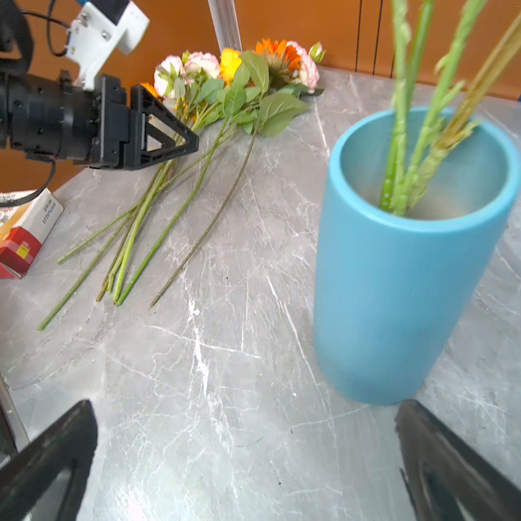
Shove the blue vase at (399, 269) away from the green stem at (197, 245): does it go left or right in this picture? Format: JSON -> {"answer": "right"}
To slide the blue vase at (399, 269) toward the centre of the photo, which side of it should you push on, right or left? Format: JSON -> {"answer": "right"}
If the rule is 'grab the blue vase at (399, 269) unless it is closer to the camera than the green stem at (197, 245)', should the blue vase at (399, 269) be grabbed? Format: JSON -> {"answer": "no"}
